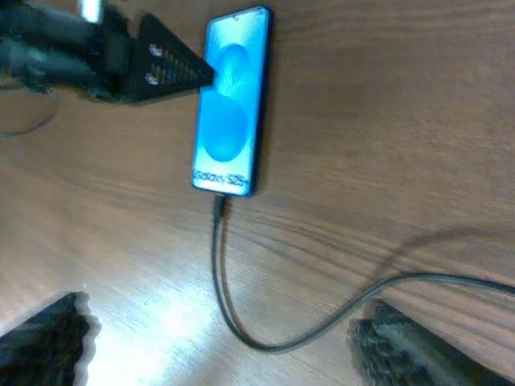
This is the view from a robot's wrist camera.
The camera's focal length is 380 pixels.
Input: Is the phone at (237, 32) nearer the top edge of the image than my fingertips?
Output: yes
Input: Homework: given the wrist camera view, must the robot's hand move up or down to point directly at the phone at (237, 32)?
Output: up
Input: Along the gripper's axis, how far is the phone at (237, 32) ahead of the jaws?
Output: approximately 10.9 in
